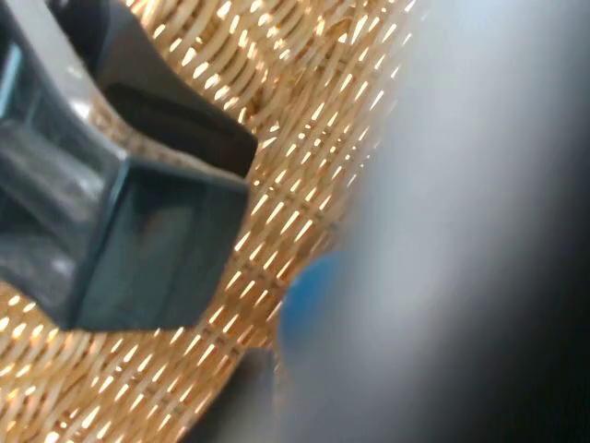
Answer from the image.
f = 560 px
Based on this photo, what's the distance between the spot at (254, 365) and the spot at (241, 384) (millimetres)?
~9 millimetres

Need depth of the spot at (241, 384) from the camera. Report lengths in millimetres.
~98 millimetres

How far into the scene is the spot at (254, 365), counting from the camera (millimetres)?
~107 millimetres

